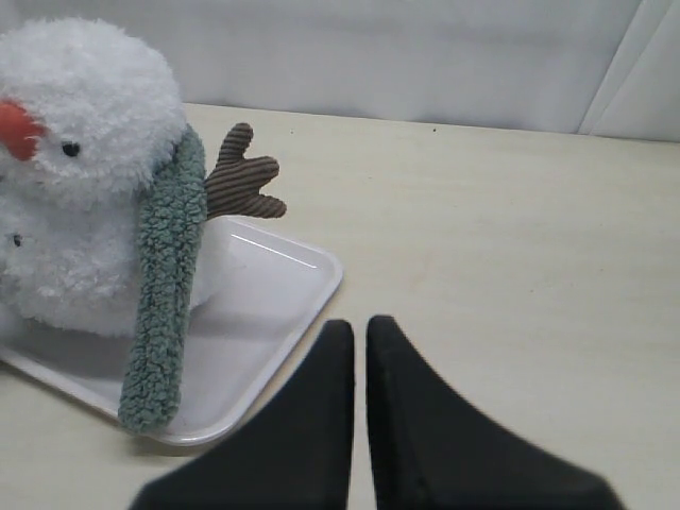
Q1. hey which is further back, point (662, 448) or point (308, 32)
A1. Point (308, 32)

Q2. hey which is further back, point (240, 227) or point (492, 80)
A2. Point (492, 80)

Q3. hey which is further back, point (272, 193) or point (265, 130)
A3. Point (265, 130)

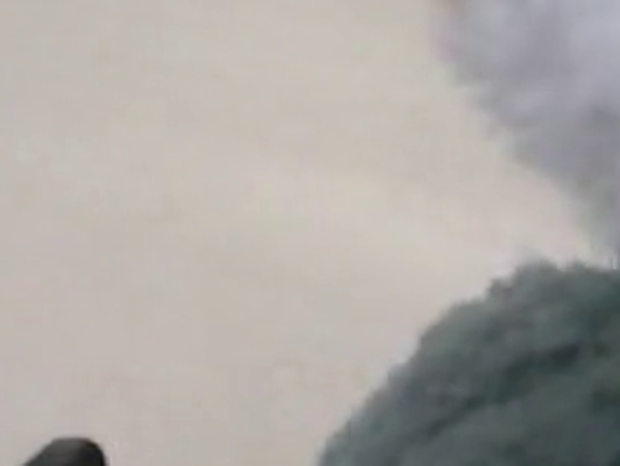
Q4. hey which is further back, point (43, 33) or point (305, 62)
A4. Point (43, 33)

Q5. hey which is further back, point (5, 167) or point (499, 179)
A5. Point (5, 167)

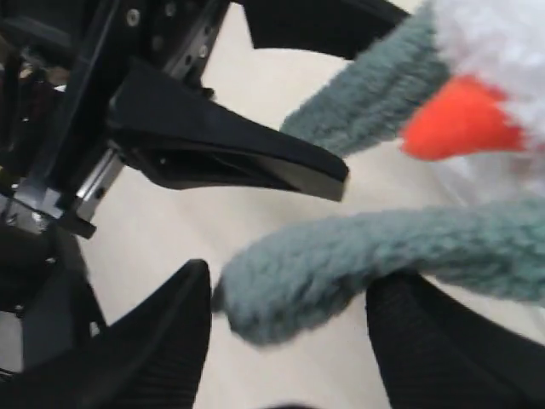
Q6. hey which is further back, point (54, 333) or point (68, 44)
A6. Point (54, 333)

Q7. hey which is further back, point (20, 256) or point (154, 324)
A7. Point (20, 256)

